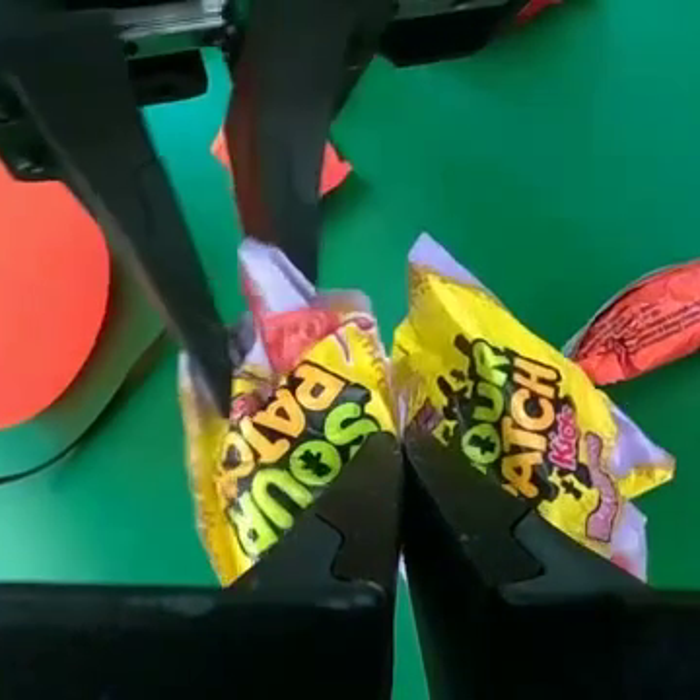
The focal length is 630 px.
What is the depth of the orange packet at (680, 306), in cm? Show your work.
Actual size ≈ 2.5 cm
Edge pixels: (666, 269), (697, 349)
Size in the image = √((697 - 666)² + (349 - 269)²) = 86 px
Depth = focal length × actual size / size in the image = 630 × 2.5 / 86 = 18.3 cm
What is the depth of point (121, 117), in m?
0.111
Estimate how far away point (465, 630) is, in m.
0.069
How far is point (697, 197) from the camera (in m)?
0.206
